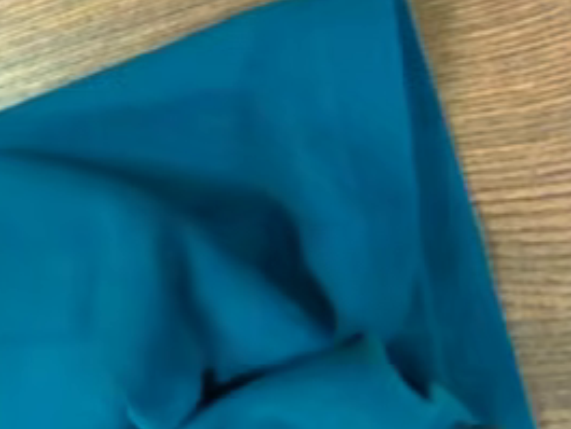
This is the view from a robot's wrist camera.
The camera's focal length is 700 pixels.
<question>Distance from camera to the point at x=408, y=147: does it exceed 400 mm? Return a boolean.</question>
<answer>false</answer>
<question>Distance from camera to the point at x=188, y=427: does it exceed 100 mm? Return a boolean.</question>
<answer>true</answer>
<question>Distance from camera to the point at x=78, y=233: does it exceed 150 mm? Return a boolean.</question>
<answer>true</answer>
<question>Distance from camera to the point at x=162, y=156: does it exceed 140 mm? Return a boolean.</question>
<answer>true</answer>
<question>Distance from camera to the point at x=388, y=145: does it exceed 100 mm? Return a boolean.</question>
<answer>true</answer>
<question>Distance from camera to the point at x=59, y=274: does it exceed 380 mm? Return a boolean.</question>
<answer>false</answer>
